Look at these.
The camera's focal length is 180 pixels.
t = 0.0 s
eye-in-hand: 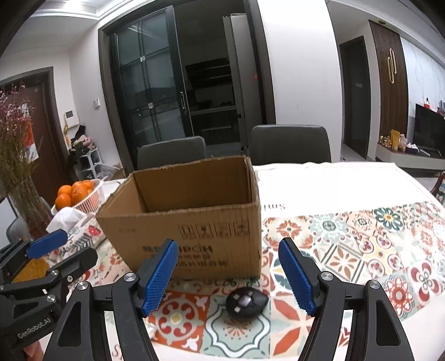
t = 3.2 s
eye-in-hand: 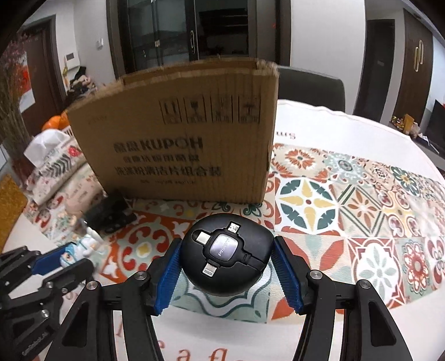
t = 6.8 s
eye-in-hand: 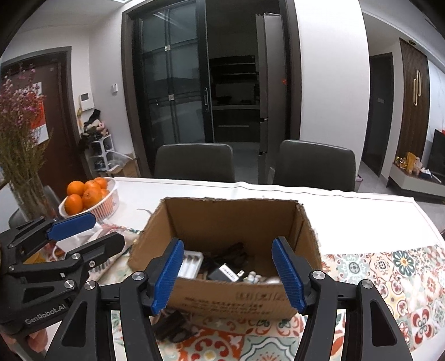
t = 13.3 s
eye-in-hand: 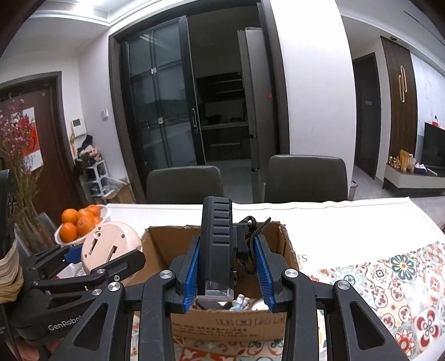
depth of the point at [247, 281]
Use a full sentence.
From the viewpoint of this photo, the point at [247, 281] is 30.9 centimeters away.
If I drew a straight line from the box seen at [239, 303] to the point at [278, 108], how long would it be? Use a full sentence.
distance from the box seen at [239, 303] to the point at [278, 108] is roughly 133.9 centimeters
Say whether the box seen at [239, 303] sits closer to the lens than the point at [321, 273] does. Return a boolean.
True
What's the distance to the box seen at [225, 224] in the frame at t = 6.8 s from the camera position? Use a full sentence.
The distance between the lens and the box seen at [225, 224] in the frame at t = 6.8 s is 30.7 centimeters.
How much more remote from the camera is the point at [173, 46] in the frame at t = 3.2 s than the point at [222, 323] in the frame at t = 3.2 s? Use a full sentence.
With the point at [222, 323] in the frame at t = 3.2 s set to zero depth, the point at [173, 46] in the frame at t = 3.2 s sits at 110.8 centimeters.
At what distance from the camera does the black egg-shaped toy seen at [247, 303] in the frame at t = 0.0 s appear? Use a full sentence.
The camera is separated from the black egg-shaped toy seen at [247, 303] in the frame at t = 0.0 s by 19.1 centimeters.
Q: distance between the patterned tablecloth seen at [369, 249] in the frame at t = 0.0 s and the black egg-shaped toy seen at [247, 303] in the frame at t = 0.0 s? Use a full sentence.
In the real scene, the patterned tablecloth seen at [369, 249] in the frame at t = 0.0 s and the black egg-shaped toy seen at [247, 303] in the frame at t = 0.0 s are separated by 25.6 centimeters, point to point.
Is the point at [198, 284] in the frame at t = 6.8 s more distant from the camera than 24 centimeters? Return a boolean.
False
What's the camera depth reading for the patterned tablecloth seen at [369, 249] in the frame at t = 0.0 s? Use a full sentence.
The depth of the patterned tablecloth seen at [369, 249] in the frame at t = 0.0 s is 23.4 centimeters.
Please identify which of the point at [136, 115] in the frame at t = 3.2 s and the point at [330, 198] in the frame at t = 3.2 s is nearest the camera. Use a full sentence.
Checking the point at [136, 115] in the frame at t = 3.2 s against the point at [330, 198] in the frame at t = 3.2 s, the one with less depth is the point at [136, 115] in the frame at t = 3.2 s.
